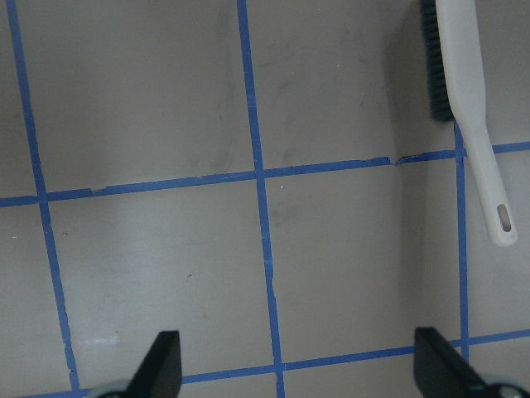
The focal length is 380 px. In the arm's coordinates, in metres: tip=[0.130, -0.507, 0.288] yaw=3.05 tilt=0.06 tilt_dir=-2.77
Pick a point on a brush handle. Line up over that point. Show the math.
Brush handle: at (457, 14)
Where the gripper would land: (264, 232)
Error right in the picture ≈ 0.193 m
Error up in the picture ≈ 0.226 m
Picture right, in the arm's axes = (cos(yaw), sin(yaw)) = (cos(3.05), sin(3.05)) = (-0.996, 0.091)
Picture up, in the arm's axes = (-sin(yaw), cos(yaw)) = (-0.091, -0.996)
Move = error right × picture right + error up × picture up = 0.193 × (-0.996, 0.091) + 0.226 × (-0.091, -0.996) = (-0.213, -0.208) m
Goal = tip + move = (0.130, -0.507) + (-0.213, -0.208) = (-0.083, -0.715) m
Length of the move = √((-0.213)² + (-0.208)²) = 0.298 m
Lined up before the move (within 0.02 m)? 0.298 ≥ 0.02, so no
